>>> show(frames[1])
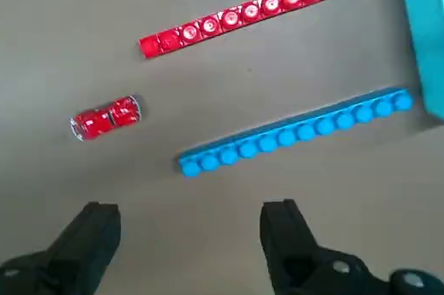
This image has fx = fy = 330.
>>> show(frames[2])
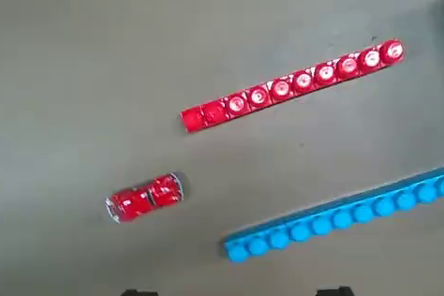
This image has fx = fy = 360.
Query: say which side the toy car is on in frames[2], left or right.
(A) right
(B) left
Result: B
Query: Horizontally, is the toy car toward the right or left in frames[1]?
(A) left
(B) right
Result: A
